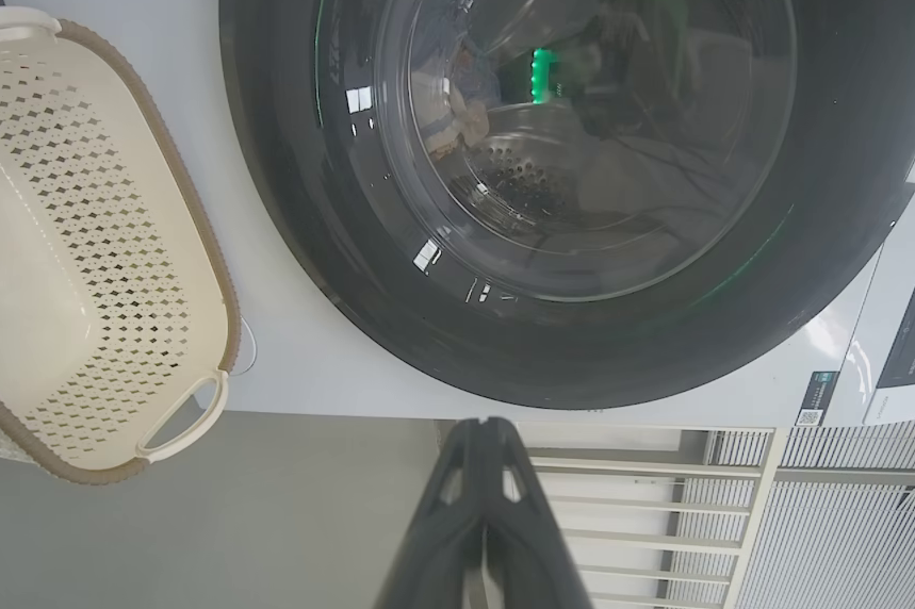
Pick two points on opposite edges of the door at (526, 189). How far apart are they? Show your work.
Real size ≈ 45.4 cm
Edges: (257, 189), (909, 189)
Size in pixels = 909 − 257 = 652 px
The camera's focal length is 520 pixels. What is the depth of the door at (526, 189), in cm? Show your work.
Distance = focal length × real size ÷ size in pixels = 520 × 45.4 ÷ 652 = 36.2 cm
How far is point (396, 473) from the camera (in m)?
1.277
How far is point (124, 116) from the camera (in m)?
0.386
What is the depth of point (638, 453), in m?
1.737
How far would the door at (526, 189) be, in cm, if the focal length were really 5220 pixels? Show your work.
Distance = focal length × real size ÷ size in pixels = 5220 × 45.4 ÷ 652 = 363.5 cm
